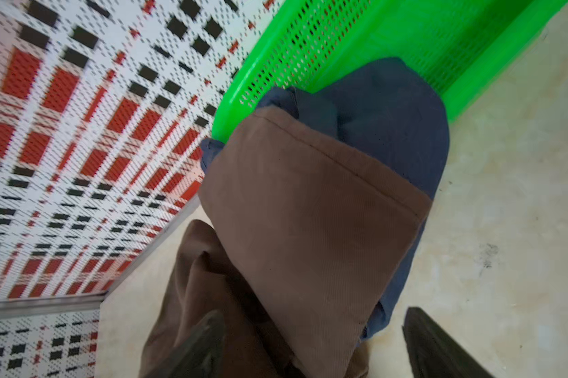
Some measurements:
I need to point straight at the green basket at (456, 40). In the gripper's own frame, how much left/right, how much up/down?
6.2 inches right; 4.9 inches up
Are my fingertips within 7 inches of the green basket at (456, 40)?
no
